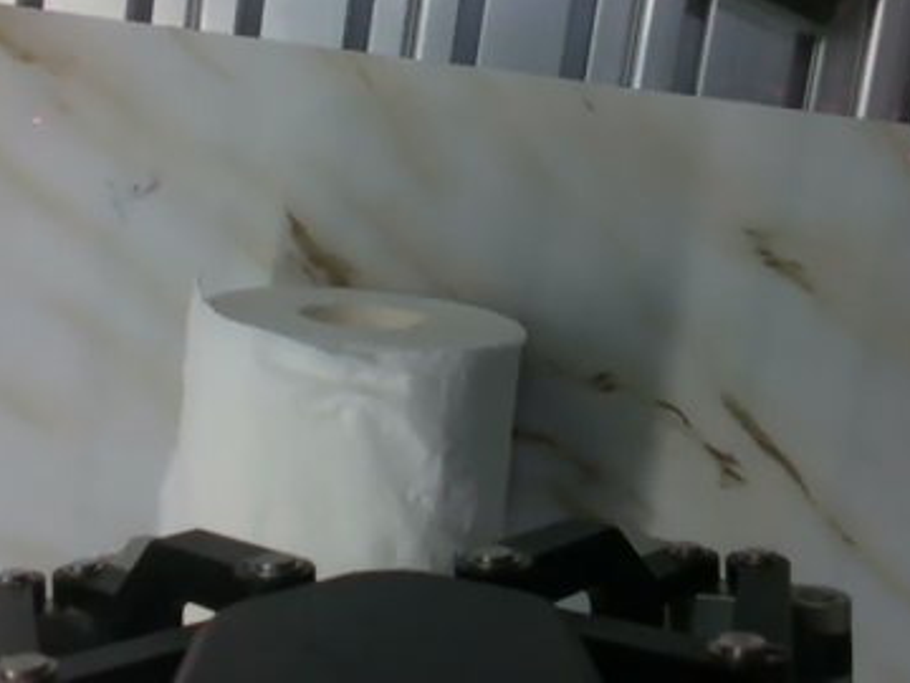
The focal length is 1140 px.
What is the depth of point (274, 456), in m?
0.329
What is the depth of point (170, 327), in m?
0.424
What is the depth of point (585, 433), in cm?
42.1
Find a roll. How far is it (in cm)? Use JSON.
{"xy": [347, 426], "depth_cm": 32.4}
